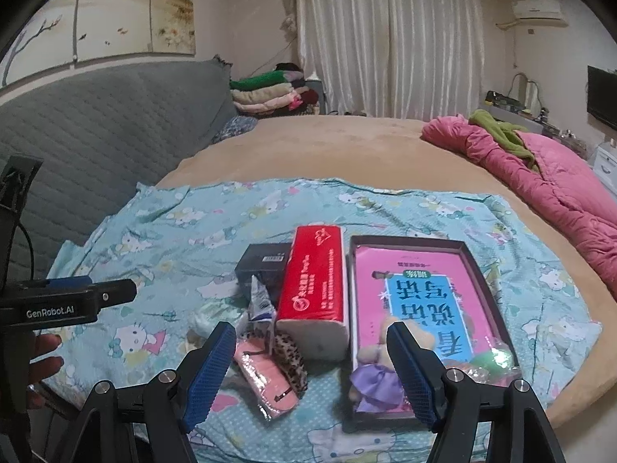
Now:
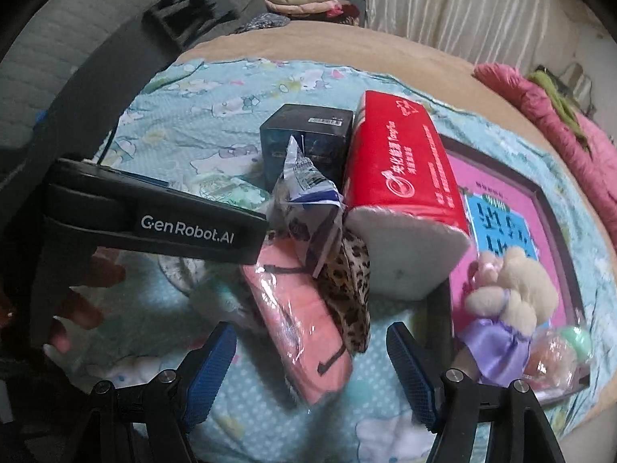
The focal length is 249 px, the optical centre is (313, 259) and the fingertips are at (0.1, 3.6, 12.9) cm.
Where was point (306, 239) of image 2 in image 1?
[262, 337]
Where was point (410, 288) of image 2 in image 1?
[330, 354]
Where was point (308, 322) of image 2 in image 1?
[268, 377]
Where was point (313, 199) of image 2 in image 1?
[260, 318]
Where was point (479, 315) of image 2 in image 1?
[363, 362]
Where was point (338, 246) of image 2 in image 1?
[274, 339]
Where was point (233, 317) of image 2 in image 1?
[232, 379]
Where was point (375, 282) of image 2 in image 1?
[308, 353]
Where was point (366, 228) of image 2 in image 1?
[287, 328]
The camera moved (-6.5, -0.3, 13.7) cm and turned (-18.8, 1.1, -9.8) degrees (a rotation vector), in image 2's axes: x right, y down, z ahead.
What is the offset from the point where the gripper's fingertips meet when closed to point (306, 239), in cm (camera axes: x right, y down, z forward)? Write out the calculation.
Same point in image 1: (262, 337)
Lens distortion: too large to triangulate
Estimated depth ≈ 14.2 cm
Right of the camera = (x − centre x) × depth ÷ focal length = (306 − 313) × 14.2 ÷ 249 = -0.4 cm
Down from the camera = (y − centre y) × depth ÷ focal length = (239 − 259) × 14.2 ÷ 249 = -1.1 cm
From the fingertips = (right, down, depth) − fingertips = (-0.4, -1.1, 14.2) − (0.1, 3.6, 12.9) = (-0.5, -4.7, 1.3) cm
Between the fingers? no
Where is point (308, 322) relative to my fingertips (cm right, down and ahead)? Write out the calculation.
Same point in image 1: (268, 377)
Lens distortion: too large to triangulate
Estimated depth ≈ 13.2 cm
Right of the camera = (x − centre x) × depth ÷ focal length = (308 − 313) × 13.2 ÷ 249 = -0.3 cm
Down from the camera = (y − centre y) × depth ÷ focal length = (322 − 259) × 13.2 ÷ 249 = 3.3 cm
From the fingertips = (right, down, depth) − fingertips = (-0.3, 3.3, 13.2) − (0.1, 3.6, 12.9) = (-0.4, -0.3, 0.3) cm
Between the fingers? yes
